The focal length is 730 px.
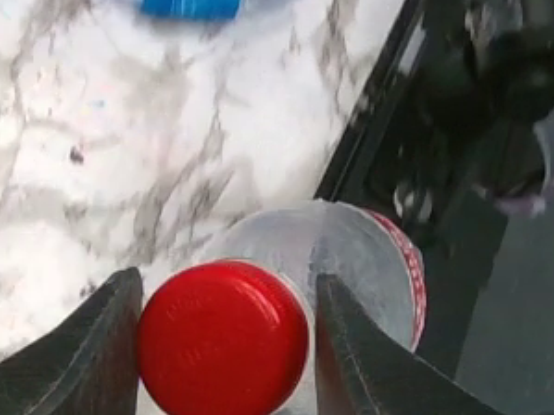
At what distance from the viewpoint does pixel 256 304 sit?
0.132 meters

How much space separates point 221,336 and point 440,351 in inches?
14.75

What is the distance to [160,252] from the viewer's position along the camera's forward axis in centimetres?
42.1

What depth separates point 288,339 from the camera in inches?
5.21

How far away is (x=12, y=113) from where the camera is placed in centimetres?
40.7

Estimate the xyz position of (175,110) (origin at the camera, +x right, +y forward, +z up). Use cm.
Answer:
(-6.4, 45.4, 6.1)

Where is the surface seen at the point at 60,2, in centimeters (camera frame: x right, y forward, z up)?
(-13.4, 44.2, 12.6)

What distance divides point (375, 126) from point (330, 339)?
0.417 metres

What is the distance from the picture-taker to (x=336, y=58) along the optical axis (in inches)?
20.66

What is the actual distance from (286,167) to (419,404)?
1.309ft

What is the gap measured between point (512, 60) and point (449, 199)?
126 mm

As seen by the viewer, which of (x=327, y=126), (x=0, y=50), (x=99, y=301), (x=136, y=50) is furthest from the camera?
(x=327, y=126)

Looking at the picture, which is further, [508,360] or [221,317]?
[508,360]

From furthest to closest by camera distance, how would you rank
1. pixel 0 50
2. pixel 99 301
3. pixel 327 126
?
pixel 327 126, pixel 0 50, pixel 99 301

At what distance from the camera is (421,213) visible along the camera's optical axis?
0.506 m

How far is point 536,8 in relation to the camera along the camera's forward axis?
0.421 metres

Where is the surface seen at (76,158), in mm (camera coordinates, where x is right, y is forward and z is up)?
(-116, 416, 28)

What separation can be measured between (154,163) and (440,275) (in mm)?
209

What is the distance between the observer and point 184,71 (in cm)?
46.6

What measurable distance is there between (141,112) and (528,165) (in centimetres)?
30.6

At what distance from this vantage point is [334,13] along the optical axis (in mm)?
537

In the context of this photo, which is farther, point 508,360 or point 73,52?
point 508,360

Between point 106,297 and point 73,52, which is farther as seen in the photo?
point 73,52
